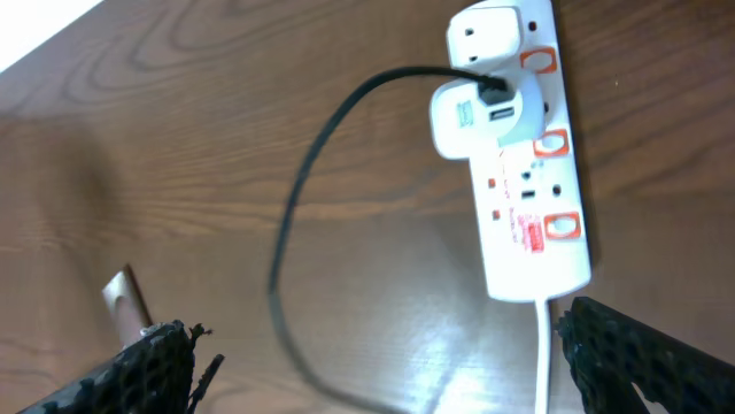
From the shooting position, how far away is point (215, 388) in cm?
45.4

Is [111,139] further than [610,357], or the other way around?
[111,139]

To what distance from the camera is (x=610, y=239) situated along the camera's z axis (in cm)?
25.1

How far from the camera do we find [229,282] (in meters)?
0.433

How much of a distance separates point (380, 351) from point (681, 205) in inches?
9.92

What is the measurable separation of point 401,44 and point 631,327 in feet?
0.957

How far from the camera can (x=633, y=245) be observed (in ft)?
0.804

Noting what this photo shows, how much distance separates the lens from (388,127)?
0.326 meters

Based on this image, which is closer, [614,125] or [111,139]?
[614,125]

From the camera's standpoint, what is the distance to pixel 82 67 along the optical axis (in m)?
0.571

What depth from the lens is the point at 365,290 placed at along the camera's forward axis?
1.131 ft

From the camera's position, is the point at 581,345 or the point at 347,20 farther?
the point at 347,20

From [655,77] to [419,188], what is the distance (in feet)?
0.570

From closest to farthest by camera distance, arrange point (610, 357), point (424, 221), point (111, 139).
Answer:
point (610, 357)
point (424, 221)
point (111, 139)

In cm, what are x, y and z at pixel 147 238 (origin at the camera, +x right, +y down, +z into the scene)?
(-29.7, 4.6, 50.8)

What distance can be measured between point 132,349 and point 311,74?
0.327m

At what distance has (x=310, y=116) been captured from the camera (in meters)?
0.365

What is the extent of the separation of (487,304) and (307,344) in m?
0.190

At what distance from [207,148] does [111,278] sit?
0.288m

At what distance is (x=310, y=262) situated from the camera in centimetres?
37.4

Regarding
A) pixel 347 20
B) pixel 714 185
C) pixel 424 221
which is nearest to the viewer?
pixel 714 185

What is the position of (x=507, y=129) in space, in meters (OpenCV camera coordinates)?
(0.086, -0.046, 0.224)

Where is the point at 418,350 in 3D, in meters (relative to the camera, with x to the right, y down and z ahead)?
(0.047, 0.125, 0.321)
